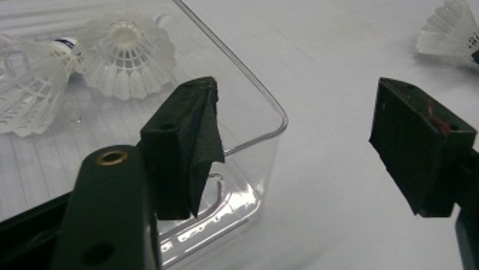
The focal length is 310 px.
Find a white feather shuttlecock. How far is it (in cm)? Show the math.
Position in the image: (23, 70)
Edge pixels: (15, 132), (28, 42)
Size in the image = sqrt((28 - 15)^2 + (132 - 42)^2) = 91 px
True size: about 6.0 cm
Distance = focal length * true size / size in the image = 310 * 6.0 / 91 = 20.4 cm
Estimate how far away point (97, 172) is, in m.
0.07
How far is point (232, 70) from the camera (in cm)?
16.6
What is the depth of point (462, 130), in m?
0.08
